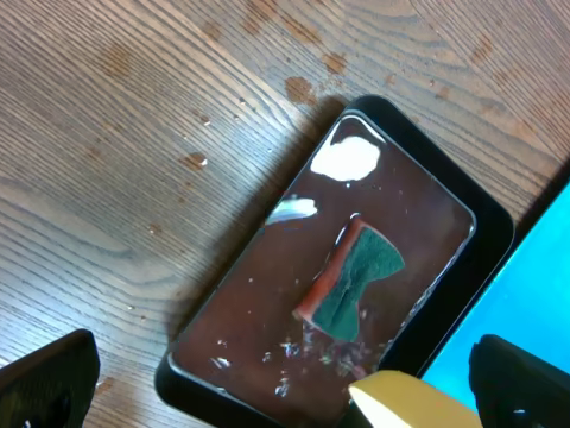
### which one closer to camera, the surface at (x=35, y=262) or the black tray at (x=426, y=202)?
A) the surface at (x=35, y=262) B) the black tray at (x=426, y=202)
A

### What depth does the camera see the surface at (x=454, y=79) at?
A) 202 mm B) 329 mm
B

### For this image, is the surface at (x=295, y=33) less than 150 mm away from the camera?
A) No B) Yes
A

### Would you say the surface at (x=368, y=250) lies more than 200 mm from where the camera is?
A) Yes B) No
A

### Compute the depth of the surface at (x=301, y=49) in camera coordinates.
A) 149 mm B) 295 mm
B

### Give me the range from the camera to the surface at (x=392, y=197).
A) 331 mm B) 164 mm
A

